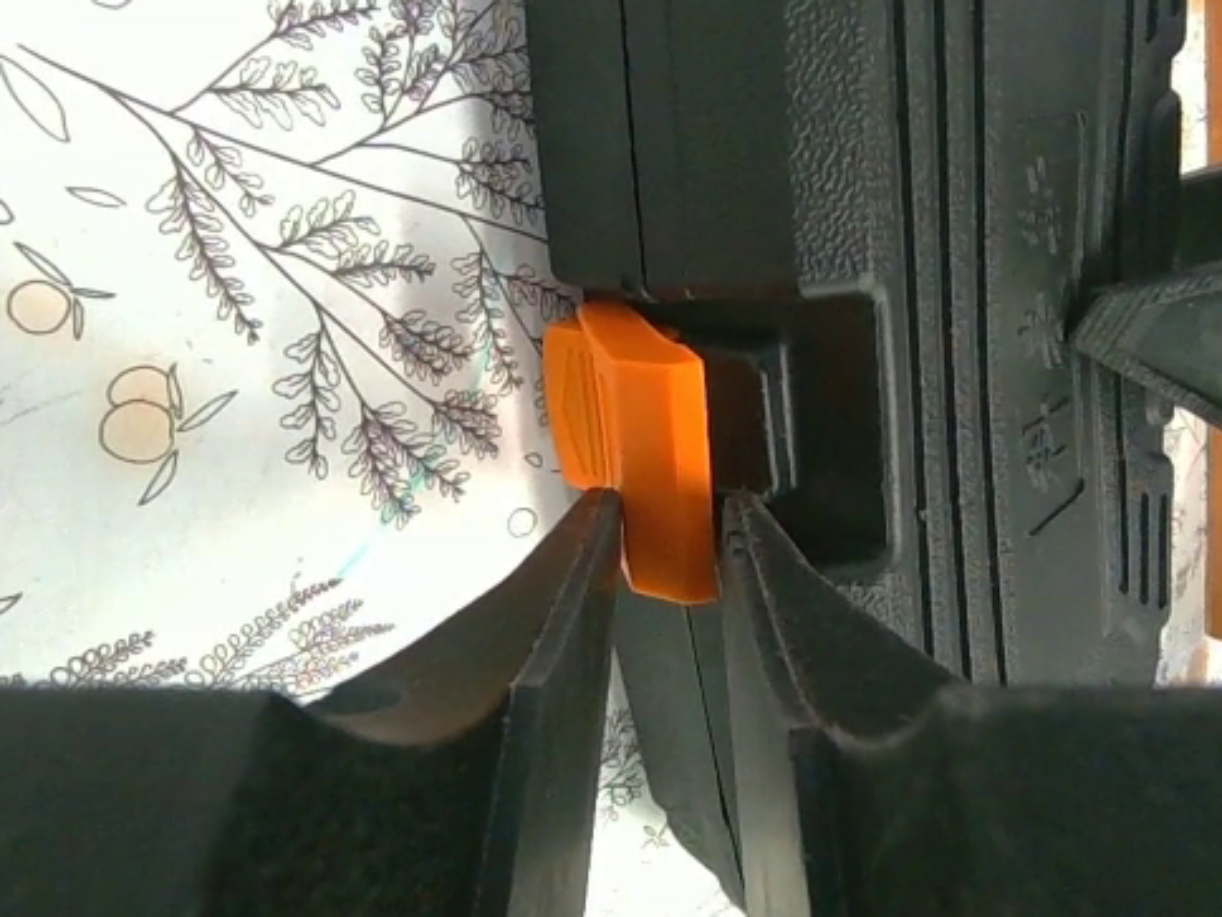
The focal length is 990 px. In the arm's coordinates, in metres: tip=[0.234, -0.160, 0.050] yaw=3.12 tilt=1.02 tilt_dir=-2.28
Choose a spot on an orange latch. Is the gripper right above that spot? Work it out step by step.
Orange latch: pixel (624, 387)
Spot straight below the gripper: (504, 464)
Gap right in the image: about -0.011 m, after correcting for the viewing angle (in raw pixels, the point is right of the landing spot)
Gap up in the image: about 0.021 m
Image right, in the arm's axes = (cos(yaw), sin(yaw)) = (cos(3.12), sin(3.12)) = (-1.000, 0.022)
Image up, in the arm's axes = (-sin(yaw), cos(yaw)) = (-0.022, -1.000)
Move = gap right * image right + gap up * image up = -0.011 * (-1.000, 0.022) + 0.021 * (-0.022, -1.000) = (0.011, -0.021) m
Target = tip + move = (0.234, -0.160) + (0.011, -0.021) = (0.245, -0.181) m
Distance to move = sqrt(0.011^2 + (-0.021)^2) = 0.024 m
Lined up (within 0.02 m)? 0.024 >= 0.02, so no
